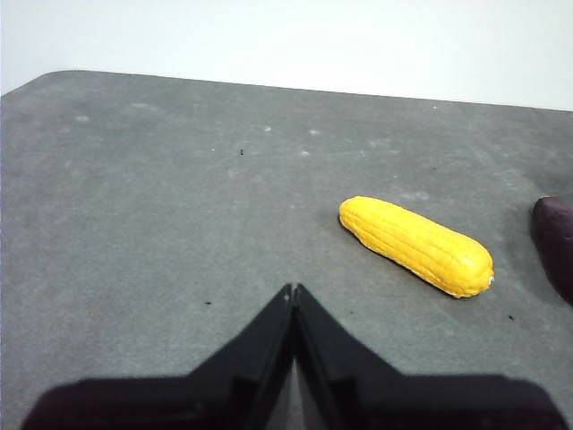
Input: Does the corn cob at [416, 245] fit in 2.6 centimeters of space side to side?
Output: nope
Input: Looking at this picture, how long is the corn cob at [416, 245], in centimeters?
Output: I'd guess 13.4 centimeters.
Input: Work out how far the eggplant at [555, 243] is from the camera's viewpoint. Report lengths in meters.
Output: 0.345 meters or so.
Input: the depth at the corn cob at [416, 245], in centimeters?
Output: The corn cob at [416, 245] sits about 30.9 centimeters away.
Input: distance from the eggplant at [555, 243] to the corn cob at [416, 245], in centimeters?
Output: Looks like 13.2 centimeters.
